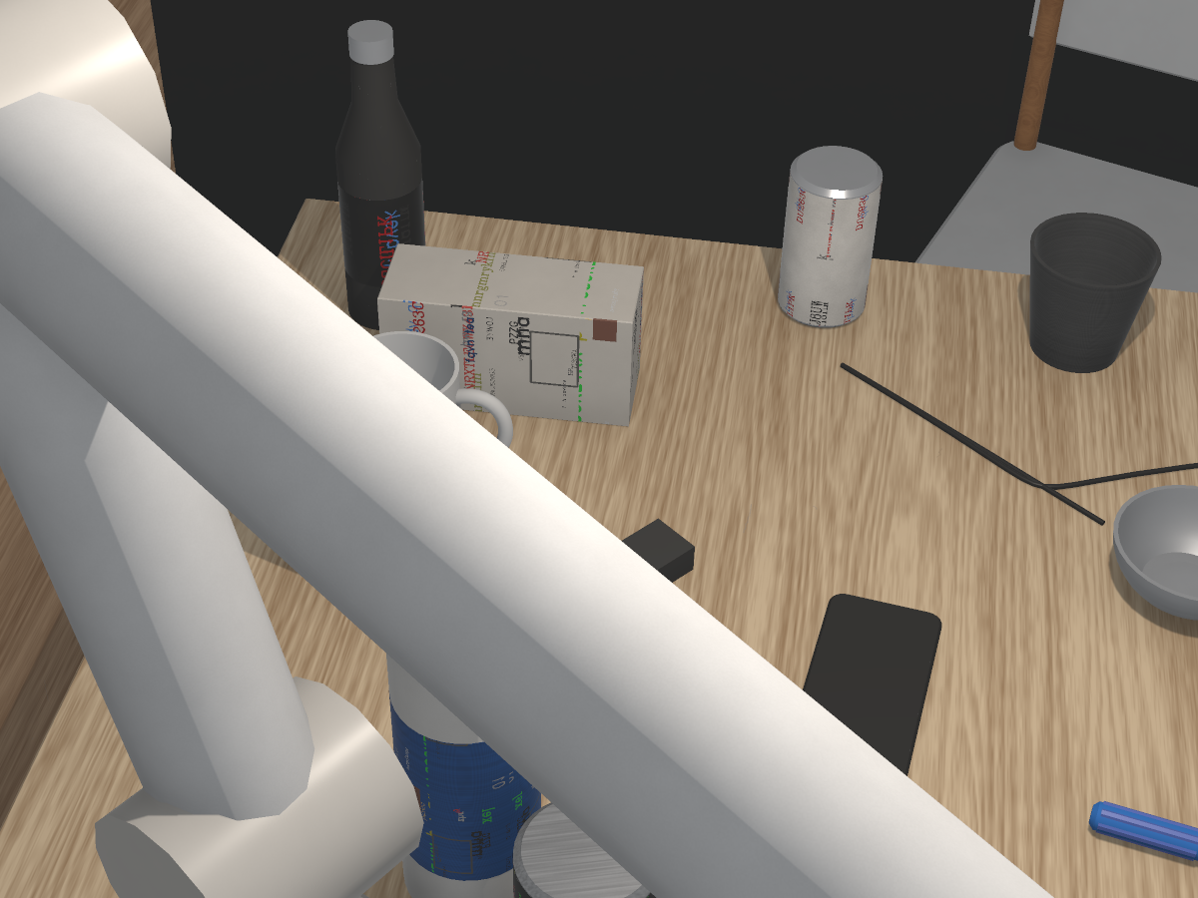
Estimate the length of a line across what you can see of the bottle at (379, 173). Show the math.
Physical span ≈ 5.8 cm
Edge pixels: (337, 176), (421, 172)
Apparent span = √((421 − 337)² + (176 − 172)²) = 84 px
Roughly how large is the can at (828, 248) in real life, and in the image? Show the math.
Physical span ≈ 13.4 cm
Edge pixels: (820, 327), (839, 146)
Apparent span = √((839 − 820)² + (327 − 146)²) = 182 px
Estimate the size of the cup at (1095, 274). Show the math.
Physical span ≈ 11.5 cm
Edge pixels: (1094, 371), (1096, 214)
Apparent span = √((1096 − 1094)² + (371 − 214)²) = 157 px
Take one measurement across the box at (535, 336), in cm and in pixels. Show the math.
Physical span ≈ 17.8 cm
Edge pixels: (379, 322), (639, 346)
Apparent span = √((639 − 379)² + (346 − 322)²) = 261 px
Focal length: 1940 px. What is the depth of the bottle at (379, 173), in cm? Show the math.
Depth = focal length × physical span / apparent span = 1940 × 5.8 / 84 = 134.0 cm
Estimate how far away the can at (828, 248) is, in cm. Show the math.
Depth = focal length × physical span / apparent span = 1940 × 13.4 / 182 = 142.8 cm
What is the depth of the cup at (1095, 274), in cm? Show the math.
Depth = focal length × physical span / apparent span = 1940 × 11.5 / 157 = 142.1 cm
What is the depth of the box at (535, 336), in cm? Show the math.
Depth = focal length × physical span / apparent span = 1940 × 17.8 / 261 = 132.3 cm
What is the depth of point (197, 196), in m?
0.692
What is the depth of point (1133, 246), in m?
1.402
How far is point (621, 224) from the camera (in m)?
3.091
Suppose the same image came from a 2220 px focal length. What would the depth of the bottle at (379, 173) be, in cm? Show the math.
Depth = focal length × physical span / apparent span = 2220 × 5.8 / 84 = 153.3 cm
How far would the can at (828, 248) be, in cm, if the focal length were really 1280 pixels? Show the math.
Depth = focal length × physical span / apparent span = 1280 × 13.4 / 182 = 94.2 cm
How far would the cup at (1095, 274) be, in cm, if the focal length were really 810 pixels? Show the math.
Depth = focal length × physical span / apparent span = 810 × 11.5 / 157 = 59.3 cm
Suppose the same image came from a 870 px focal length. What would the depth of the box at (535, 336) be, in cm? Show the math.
Depth = focal length × physical span / apparent span = 870 × 17.8 / 261 = 59.3 cm
